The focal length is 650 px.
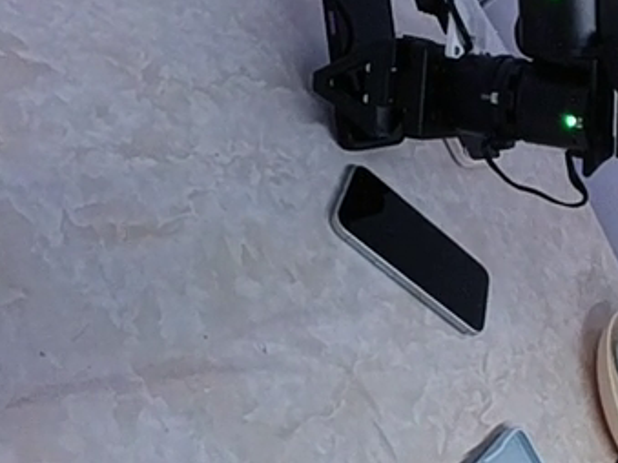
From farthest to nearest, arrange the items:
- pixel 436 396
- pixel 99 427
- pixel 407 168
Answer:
pixel 407 168 > pixel 436 396 > pixel 99 427

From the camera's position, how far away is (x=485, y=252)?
54.2 cm

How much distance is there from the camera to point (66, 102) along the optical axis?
34.4 centimetres

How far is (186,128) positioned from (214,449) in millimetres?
195

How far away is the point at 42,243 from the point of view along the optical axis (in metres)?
0.300

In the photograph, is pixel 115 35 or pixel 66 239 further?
pixel 115 35

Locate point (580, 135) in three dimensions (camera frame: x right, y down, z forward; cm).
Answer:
(16.9, -5.8, 37.3)

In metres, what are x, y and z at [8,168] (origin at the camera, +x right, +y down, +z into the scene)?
(-0.154, -0.030, 0.304)

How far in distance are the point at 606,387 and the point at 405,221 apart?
0.253m

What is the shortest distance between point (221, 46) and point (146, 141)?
0.119 metres

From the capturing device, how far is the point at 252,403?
0.333 meters

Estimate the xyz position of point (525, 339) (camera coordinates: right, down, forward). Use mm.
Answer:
(182, 93, 520)

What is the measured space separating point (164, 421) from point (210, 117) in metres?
0.201

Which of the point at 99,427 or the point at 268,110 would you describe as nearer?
the point at 99,427

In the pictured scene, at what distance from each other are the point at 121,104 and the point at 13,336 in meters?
0.161

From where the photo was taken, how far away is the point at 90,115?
352mm

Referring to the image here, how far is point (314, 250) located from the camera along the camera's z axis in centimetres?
41.5

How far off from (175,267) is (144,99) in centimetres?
11.2

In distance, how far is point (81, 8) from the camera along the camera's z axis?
382 millimetres

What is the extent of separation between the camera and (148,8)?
0.422 m

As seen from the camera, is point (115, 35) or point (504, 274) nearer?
point (115, 35)

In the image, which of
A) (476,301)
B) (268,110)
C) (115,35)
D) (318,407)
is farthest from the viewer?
(476,301)

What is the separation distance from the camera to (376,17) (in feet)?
1.590
